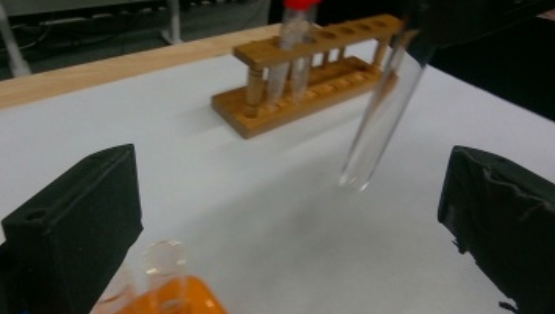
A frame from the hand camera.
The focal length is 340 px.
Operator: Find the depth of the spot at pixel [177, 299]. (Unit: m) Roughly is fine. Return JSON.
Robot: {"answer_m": 0.14}
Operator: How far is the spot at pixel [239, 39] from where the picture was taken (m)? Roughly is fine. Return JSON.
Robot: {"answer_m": 0.57}
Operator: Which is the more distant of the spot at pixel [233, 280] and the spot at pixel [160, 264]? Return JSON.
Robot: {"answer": "spot at pixel [233, 280]"}
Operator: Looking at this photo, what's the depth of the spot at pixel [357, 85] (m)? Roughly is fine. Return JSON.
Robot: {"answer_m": 0.43}
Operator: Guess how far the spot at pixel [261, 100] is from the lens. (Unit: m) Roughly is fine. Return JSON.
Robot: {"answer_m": 0.37}
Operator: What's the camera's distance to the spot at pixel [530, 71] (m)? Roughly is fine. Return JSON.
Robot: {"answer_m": 0.82}
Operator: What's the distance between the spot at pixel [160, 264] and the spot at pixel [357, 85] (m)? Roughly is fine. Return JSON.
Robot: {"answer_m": 0.36}
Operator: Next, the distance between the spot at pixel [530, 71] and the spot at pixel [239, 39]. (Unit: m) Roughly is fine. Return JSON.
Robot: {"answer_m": 0.70}
